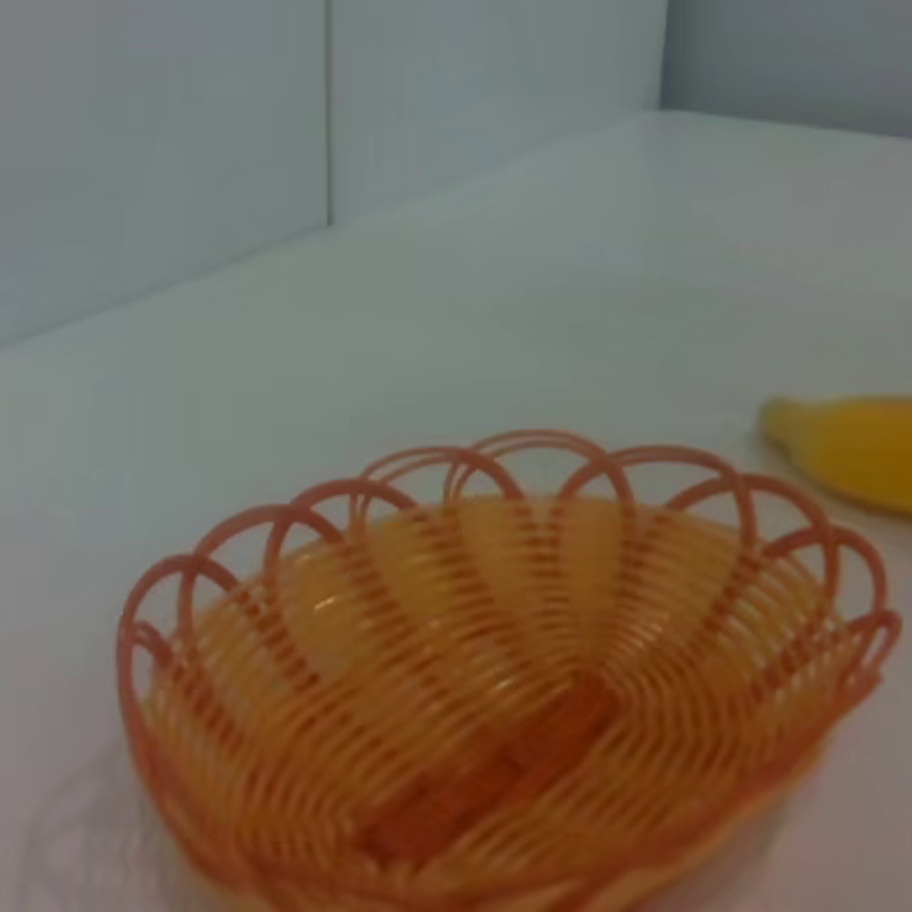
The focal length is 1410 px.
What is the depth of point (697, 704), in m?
0.316
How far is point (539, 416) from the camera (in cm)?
48.8
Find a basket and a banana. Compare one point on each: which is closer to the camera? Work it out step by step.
Basket: pixel (226, 576), depth ≈ 30.6 cm
Banana: pixel (910, 453), depth ≈ 40.6 cm
Depths: 30.6 < 40.6
Closer: basket
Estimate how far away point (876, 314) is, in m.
0.570
